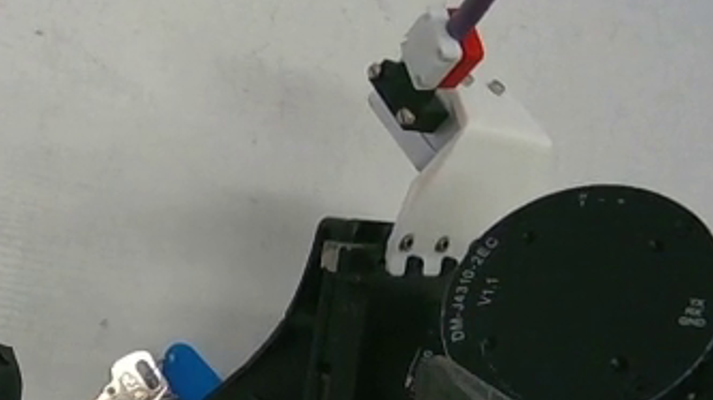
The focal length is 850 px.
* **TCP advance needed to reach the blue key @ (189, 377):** 0.116 metres
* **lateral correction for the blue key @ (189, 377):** left
